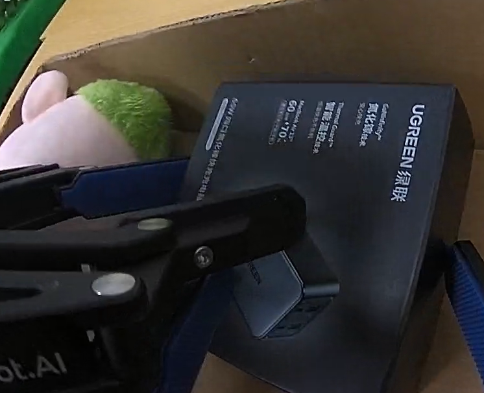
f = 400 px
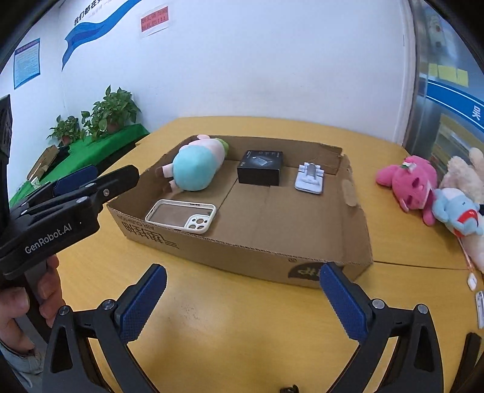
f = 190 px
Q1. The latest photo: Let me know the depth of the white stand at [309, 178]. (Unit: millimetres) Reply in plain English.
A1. 413 mm or so.

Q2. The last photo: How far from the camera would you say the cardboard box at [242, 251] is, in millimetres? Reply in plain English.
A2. It's roughly 227 mm from the lens.

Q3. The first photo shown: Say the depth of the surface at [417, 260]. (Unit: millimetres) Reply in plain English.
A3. Looks like 97 mm.

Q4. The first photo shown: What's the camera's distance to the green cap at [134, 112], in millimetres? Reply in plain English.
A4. The depth is 192 mm.

